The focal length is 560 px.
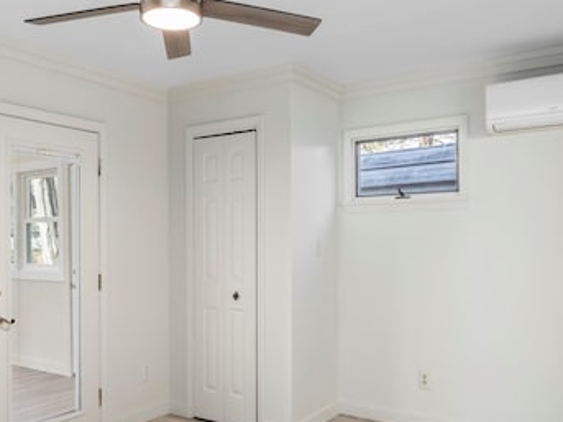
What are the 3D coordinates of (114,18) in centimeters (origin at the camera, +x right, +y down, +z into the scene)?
(-92, -104, 305)

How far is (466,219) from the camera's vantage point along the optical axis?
405 centimetres

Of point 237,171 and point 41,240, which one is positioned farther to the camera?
point 237,171

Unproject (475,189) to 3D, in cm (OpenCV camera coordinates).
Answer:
(132, -14, 403)

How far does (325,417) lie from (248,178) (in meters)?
1.92

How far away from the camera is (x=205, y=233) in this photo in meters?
4.30

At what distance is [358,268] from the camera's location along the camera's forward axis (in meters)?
4.44

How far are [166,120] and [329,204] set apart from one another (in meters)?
1.46

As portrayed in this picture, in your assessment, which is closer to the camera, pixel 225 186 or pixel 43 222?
pixel 43 222

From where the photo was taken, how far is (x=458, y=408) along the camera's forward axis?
4.02 meters

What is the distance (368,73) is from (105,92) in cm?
191

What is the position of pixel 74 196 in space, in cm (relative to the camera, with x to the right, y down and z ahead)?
(-141, -10, 371)

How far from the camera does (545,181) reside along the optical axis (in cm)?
380

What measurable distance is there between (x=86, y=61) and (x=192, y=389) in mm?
2560

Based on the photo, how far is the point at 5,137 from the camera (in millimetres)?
3265

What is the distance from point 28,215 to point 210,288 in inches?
57.5

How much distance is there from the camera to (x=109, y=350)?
3.88 m

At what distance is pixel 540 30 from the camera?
11.5 ft

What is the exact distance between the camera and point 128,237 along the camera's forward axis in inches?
162

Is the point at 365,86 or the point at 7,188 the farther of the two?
the point at 365,86

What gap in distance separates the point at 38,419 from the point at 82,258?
1081mm
